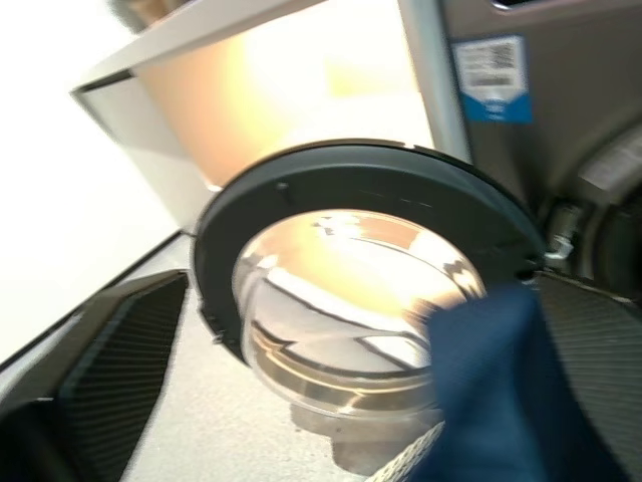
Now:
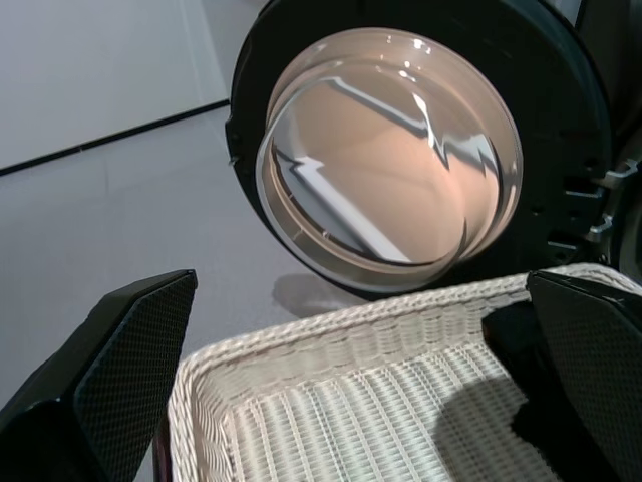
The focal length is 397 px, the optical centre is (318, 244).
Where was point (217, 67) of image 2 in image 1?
[161, 206]
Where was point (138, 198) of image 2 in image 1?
hidden
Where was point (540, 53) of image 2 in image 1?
[453, 197]
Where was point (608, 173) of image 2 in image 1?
[546, 255]
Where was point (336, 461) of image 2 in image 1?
out of view
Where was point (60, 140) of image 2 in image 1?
[28, 327]
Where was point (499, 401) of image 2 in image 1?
out of view
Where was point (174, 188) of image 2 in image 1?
hidden
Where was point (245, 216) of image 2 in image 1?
hidden
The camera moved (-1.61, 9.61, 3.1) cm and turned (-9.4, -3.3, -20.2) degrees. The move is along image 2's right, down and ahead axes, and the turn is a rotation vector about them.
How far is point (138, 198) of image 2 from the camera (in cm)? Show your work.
Match in image 1: hidden, so can't triangulate
Depth by eye: about 126.5 cm
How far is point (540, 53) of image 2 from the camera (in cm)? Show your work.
Match in image 1: (453, 197)
Lens distortion: small
With the camera's turn undone = (453, 197) rotated by (9.4, 3.3, 20.2) degrees = (502, 185)
Shift in y = 185 - 53 = 132 px
Pixels from centre = 185 - 244 = -59 px
Depth = (focal length * move down - pixels from centre * move ahead) / shift = (397 * 9.61 - (-59) * 3.1) / 132 = (3815.17 - (-182.9)) / 132 = 3998.07 / 132 = 30.3 cm
